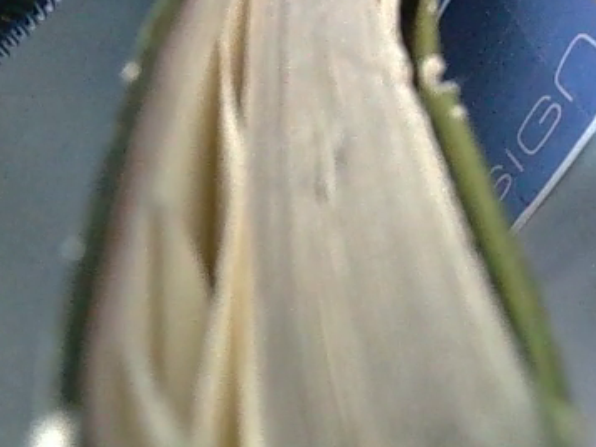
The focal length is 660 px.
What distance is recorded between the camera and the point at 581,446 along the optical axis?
0.24 m

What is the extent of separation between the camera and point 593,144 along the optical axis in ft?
0.81

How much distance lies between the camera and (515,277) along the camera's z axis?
26.7 centimetres

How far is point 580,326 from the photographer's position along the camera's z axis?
244 mm

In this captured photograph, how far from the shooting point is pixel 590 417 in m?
0.24

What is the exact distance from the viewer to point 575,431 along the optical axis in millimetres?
241

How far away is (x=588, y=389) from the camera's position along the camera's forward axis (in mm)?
239

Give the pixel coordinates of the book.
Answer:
[301,257]

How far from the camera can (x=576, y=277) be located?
0.25 m

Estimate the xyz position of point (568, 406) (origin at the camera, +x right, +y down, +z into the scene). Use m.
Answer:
(0.101, 0.068, 0.245)
